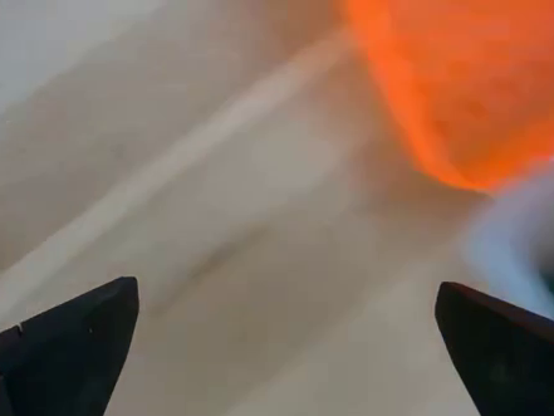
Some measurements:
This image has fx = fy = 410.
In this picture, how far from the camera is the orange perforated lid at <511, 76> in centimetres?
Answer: 15.9
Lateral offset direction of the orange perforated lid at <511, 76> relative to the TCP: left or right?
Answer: right
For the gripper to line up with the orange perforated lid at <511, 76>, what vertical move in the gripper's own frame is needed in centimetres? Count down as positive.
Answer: -5.8
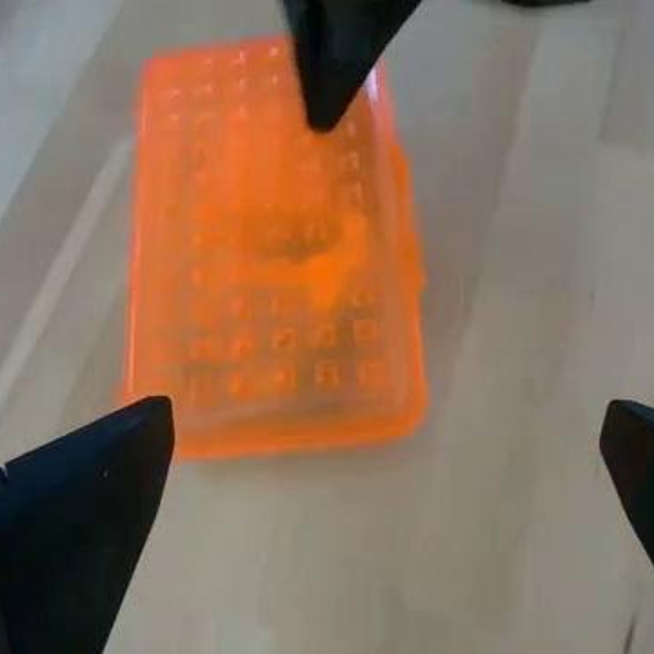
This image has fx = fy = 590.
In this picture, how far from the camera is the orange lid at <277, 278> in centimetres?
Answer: 28.1
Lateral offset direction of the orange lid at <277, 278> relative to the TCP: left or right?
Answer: left
